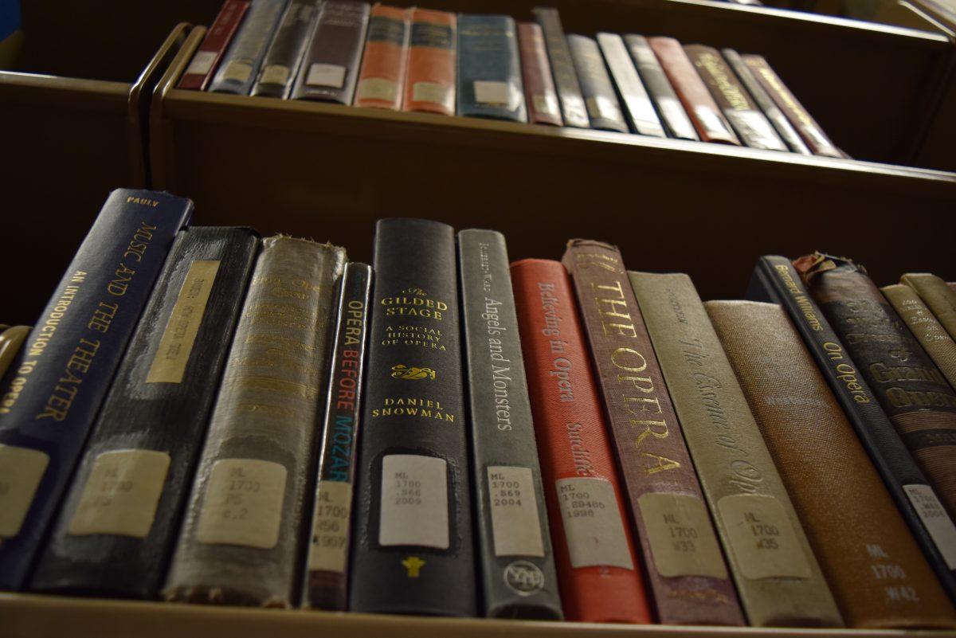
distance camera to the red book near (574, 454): 23.2 inches
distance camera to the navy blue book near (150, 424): 21.4 inches
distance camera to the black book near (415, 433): 22.3 inches
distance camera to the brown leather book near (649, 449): 23.4 inches
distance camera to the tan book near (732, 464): 23.3 inches
